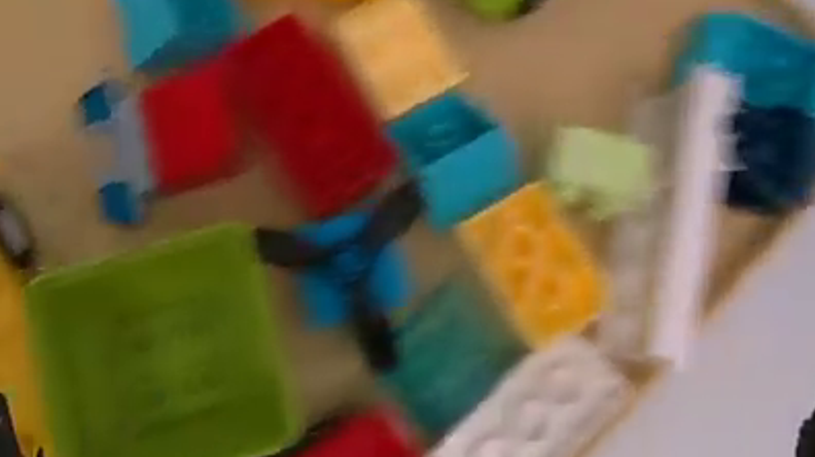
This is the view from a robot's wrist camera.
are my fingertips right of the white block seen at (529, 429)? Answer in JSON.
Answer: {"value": false}
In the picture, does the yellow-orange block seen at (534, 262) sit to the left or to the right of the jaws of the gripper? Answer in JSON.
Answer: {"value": "right"}
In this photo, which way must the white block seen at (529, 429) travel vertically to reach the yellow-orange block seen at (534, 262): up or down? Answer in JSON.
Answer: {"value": "up"}
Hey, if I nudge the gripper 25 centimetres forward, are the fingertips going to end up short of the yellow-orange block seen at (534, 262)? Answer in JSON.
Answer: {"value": false}
